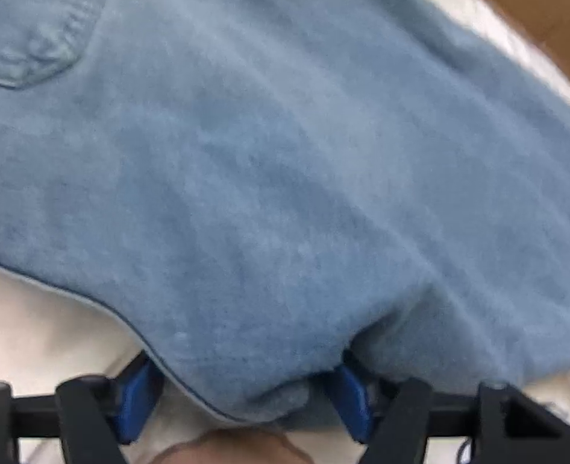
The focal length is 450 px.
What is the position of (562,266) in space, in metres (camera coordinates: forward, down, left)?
(0.245, 0.020, -0.177)

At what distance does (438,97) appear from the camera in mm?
253

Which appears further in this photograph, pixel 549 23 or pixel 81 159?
pixel 549 23

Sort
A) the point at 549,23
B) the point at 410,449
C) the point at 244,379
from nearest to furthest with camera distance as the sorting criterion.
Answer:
the point at 410,449
the point at 244,379
the point at 549,23

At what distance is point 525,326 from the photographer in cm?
21.0

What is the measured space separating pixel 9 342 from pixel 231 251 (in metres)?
0.082

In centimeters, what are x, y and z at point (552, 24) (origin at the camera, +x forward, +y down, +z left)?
(45.4, -26.7, -34.8)

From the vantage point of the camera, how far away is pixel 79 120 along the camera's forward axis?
14.5 centimetres

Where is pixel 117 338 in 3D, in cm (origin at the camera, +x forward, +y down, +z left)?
(14.2, 3.6, 5.7)

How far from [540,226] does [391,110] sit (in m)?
0.120

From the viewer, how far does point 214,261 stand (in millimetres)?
143

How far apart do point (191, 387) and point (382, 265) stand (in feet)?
0.242

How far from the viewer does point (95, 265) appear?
131 millimetres

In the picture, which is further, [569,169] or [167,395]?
[569,169]

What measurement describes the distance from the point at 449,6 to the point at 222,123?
308 millimetres

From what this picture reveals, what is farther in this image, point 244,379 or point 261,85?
point 261,85

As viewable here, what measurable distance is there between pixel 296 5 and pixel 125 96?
0.124 m

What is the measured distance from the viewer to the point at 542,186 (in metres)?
0.265

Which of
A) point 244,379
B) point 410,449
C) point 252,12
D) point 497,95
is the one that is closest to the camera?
point 410,449

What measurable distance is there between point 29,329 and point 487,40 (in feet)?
1.147

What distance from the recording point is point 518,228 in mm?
239

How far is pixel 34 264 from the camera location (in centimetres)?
12.2

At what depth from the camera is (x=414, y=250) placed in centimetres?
19.8
